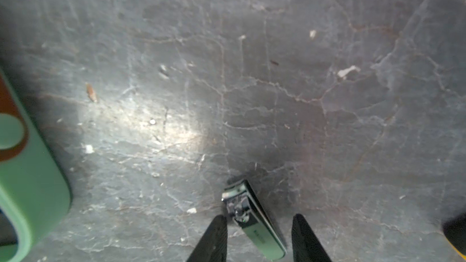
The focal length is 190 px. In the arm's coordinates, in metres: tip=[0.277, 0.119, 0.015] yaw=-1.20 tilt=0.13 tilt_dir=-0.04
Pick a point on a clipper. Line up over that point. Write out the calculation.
Clipper: pixel (255, 224)
Where the gripper would land: (261, 230)
Offset right in the picture ≈ -0.003 m
Offset up in the picture ≈ 0.004 m
Picture right, in the arm's axes = (cos(yaw), sin(yaw)) = (cos(-1.20), sin(-1.20)) = (0.362, -0.932)
Picture up, in the arm's axes = (-sin(yaw), cos(yaw)) = (0.932, 0.362)
Move = offset right × picture right + offset up × picture up = -0.003 × (0.362, -0.932) + 0.004 × (0.932, 0.362) = (0.003, 0.004) m
New position = tip + move = (0.277, 0.119) + (0.003, 0.004) = (0.280, 0.123) m
Length of the move = √(0.003² + 0.004²) = 0.005 m
Lined up already (within 0.02 m)? 0.005 < 0.02, so yes
